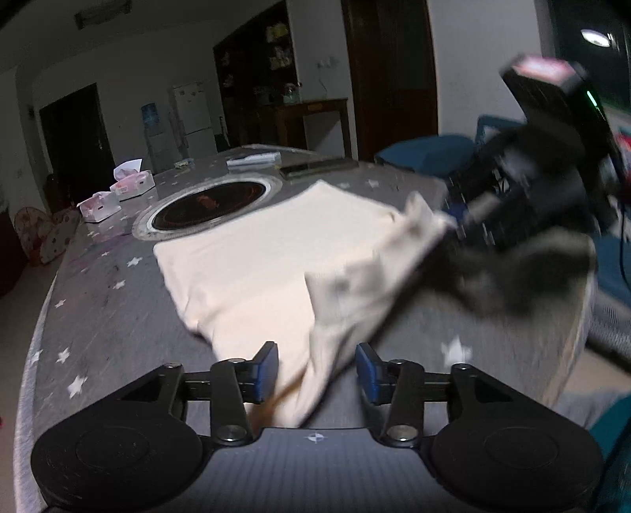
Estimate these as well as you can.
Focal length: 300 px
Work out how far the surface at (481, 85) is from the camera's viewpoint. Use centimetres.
133.6
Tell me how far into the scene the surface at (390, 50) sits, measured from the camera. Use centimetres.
182.6
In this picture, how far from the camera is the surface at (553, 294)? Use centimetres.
21.2
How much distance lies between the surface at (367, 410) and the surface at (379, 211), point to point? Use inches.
10.6
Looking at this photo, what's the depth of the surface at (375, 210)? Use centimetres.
37.2
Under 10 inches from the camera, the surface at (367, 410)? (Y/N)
Y.
